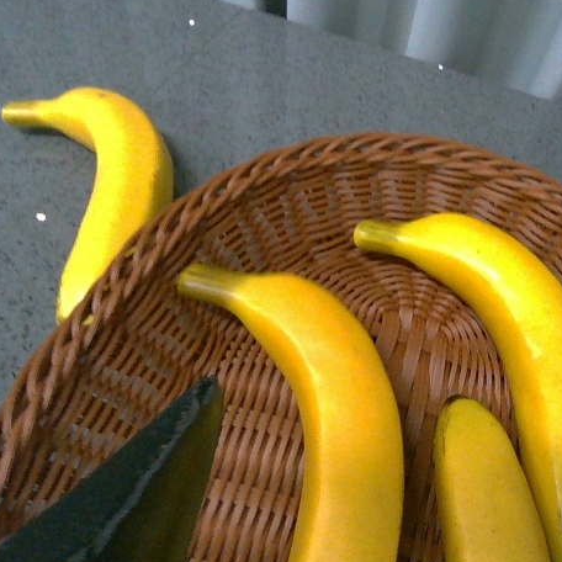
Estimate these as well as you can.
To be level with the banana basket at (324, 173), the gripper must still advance 169 mm.
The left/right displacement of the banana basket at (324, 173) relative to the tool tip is 22 mm to the left.
